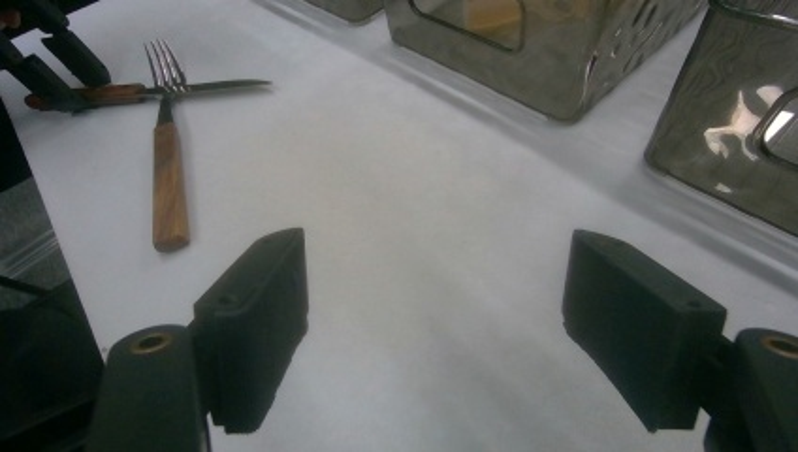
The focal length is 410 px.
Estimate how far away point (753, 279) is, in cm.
15.7
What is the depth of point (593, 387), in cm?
14.5
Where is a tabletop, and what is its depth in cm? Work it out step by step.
Location: (424, 189)
Opposite edges: (57, 226), (770, 226)
Apparent span = 770 - 57 = 713 px
True span ≈ 36.2 cm
Depth = focal length · true span / apparent span = 410 · 36.2 / 713 = 20.8 cm
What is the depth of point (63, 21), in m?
0.294
